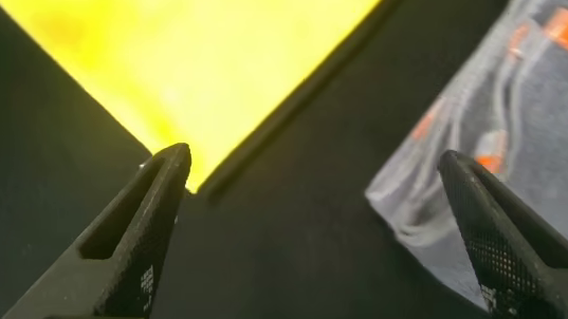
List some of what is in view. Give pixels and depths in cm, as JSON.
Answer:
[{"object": "grey towel", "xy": [542, 116], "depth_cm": 19.6}]

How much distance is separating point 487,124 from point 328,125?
91 mm

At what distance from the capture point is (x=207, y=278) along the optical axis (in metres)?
0.226

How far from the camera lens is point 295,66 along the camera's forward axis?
220mm

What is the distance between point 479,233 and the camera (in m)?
0.097

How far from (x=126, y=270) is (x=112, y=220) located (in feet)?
0.061

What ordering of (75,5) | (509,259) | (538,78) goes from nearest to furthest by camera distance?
(509,259) → (538,78) → (75,5)

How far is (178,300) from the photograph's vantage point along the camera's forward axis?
0.748 ft

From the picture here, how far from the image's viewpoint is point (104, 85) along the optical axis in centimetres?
22.8

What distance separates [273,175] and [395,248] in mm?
91

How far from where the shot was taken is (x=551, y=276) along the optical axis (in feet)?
0.241

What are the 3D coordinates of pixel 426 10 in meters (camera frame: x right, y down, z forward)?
(0.090, -0.094, 0.218)

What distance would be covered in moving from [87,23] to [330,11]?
159 mm

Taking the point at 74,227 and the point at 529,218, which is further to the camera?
the point at 74,227

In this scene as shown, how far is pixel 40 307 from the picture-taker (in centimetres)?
6.5

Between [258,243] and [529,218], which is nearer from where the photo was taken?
[529,218]

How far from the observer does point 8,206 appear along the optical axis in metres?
0.236

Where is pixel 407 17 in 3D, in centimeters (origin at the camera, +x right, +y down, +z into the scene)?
(7.8, -9.0, 21.9)
